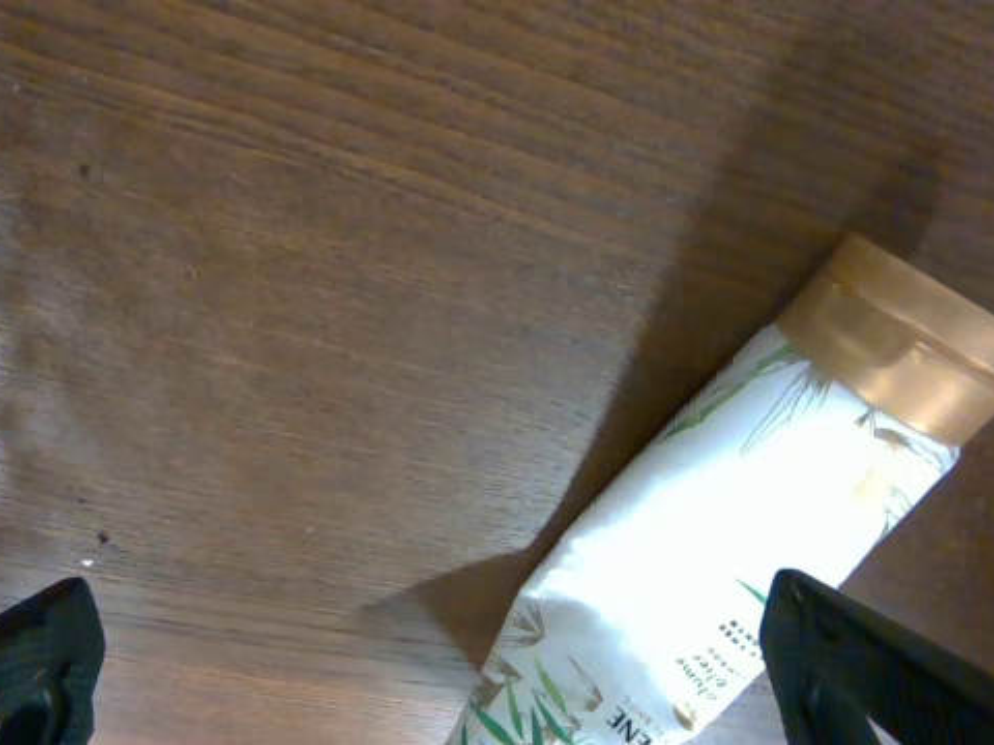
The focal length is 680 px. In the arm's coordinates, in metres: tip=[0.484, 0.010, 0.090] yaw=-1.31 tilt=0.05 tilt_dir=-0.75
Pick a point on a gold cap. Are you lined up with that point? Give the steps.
Gold cap: at (934, 361)
Spot straight below the gripper: (419, 352)
Gap right in the image ≈ 0.103 m
Gap up in the image ≈ 0.018 m
Image right, in the arm's axes = (cos(yaw), sin(yaw)) = (cos(-1.31), sin(-1.31)) = (0.258, -0.966)
Image up, in the arm's axes = (-sin(yaw), cos(yaw)) = (0.966, 0.258)
Move = gap right · image right + gap up · image up = 0.103 · (0.258, -0.966) + 0.018 · (0.966, 0.258) = (0.044, -0.095) m
Target = tip + move = (0.484, 0.010) + (0.044, -0.095) = (0.528, -0.085) m
Length of the move = √(0.044² + (-0.095)²) = 0.105 m
Lined up (within 0.02 m)? 0.105 ≥ 0.02, so no
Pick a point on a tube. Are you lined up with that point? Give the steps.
Tube: at (810, 445)
Spot straight below the gripper: (419, 352)
Gap right in the image ≈ 0.087 m
Gap up in the image ≈ -0.005 m
Image right, in the arm's axes = (cos(yaw), sin(yaw)) = (cos(-1.31), sin(-1.31)) = (0.258, -0.966)
Image up, in the arm's axes = (-sin(yaw), cos(yaw)) = (0.966, 0.258)
Move = gap right · image right + gap up · image up = 0.087 · (0.258, -0.966) + (-0.005) · (0.966, 0.258) = (0.018, -0.085) m
Target = tip + move = (0.484, 0.010) + (0.018, -0.085) = (0.502, -0.075) m
Length of the move = √(0.018² + (-0.085)²) = 0.087 m
Lined up (within 0.02 m)? 0.087 ≥ 0.02, so no
